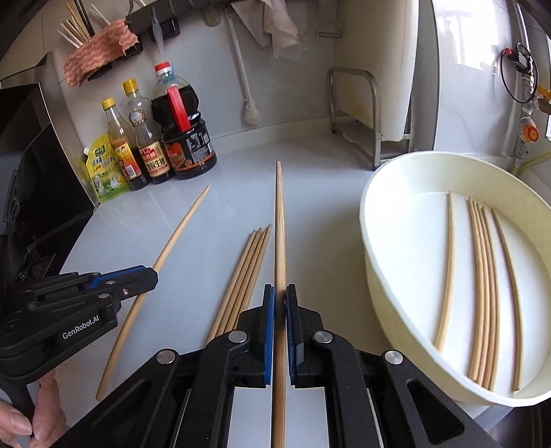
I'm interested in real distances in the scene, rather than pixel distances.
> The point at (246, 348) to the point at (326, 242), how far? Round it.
approximately 0.20 meters
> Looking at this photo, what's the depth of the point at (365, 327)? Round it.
approximately 0.17 meters
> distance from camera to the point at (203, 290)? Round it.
approximately 0.24 meters
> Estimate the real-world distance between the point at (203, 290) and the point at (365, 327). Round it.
approximately 0.17 meters
